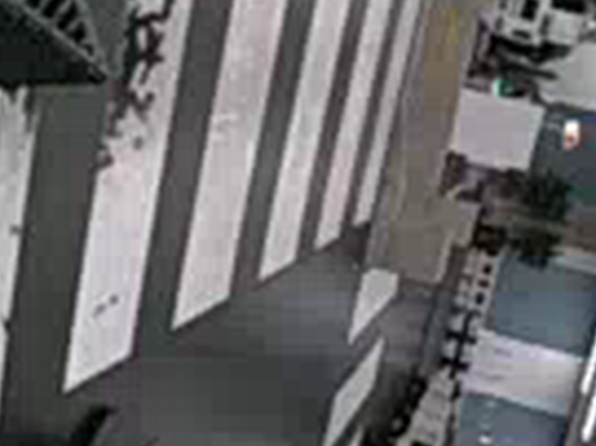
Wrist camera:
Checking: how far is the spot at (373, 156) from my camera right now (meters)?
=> 6.089 meters
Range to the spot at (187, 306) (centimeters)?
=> 350.7 centimeters
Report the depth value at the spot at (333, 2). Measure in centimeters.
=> 429.6 centimeters
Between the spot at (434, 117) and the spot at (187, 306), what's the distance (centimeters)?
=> 422.7 centimeters
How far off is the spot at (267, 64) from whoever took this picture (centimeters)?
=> 365.4 centimeters
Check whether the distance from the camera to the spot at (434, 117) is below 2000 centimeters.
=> Yes
